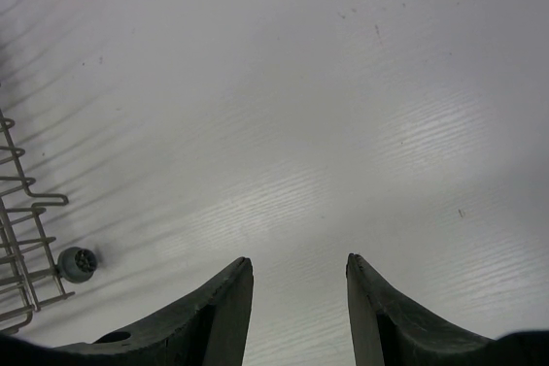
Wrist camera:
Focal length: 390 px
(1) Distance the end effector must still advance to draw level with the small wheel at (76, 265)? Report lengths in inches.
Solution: About 4.4 in.
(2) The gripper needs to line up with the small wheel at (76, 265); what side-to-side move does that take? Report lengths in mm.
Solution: About 215 mm left, I think.
